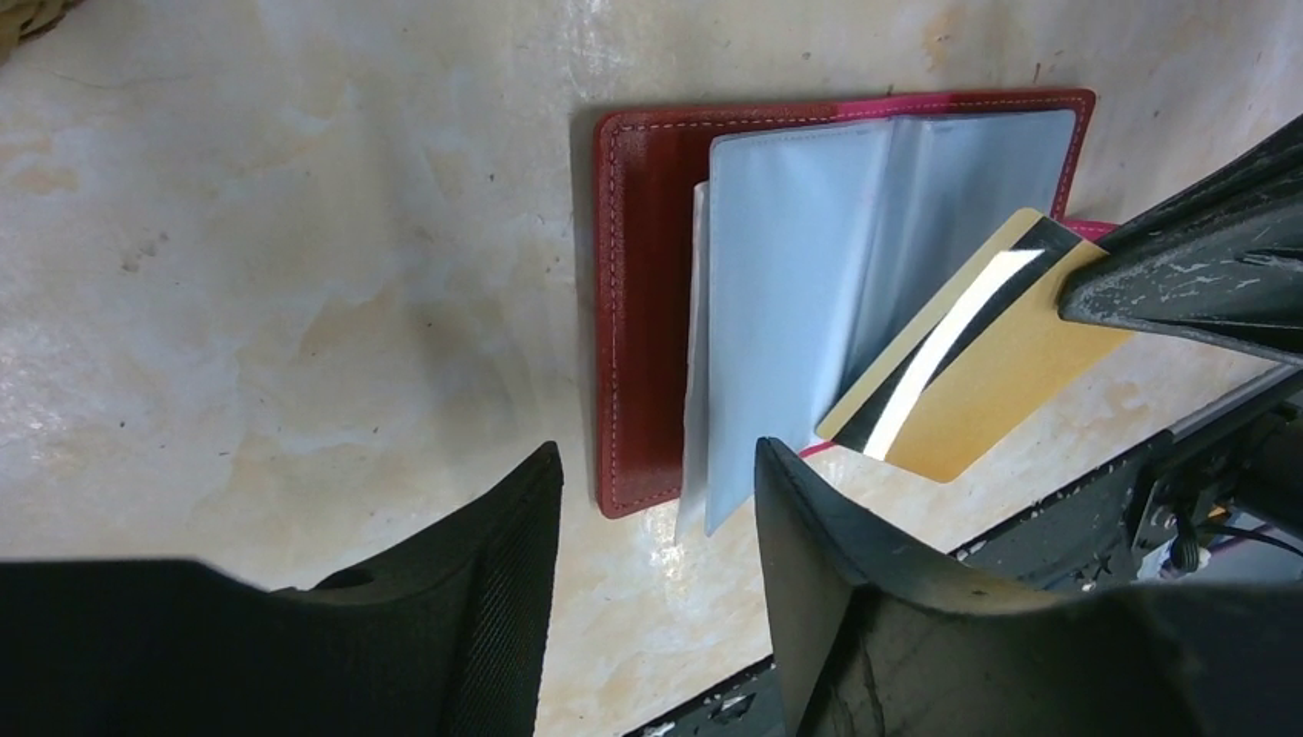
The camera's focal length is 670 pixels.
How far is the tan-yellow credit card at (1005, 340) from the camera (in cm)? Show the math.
True span ~ 7.9 cm
Endpoints: (885, 461), (1098, 249)
Apparent span = sqrt((1098 - 885)**2 + (461 - 249)**2) = 301 px
Distance from the camera = focal length * true span / apparent span = 670 * 7.9 / 301 = 17.6 cm
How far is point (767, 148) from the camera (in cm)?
14.4
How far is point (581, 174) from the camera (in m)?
0.138
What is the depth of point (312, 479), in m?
0.140
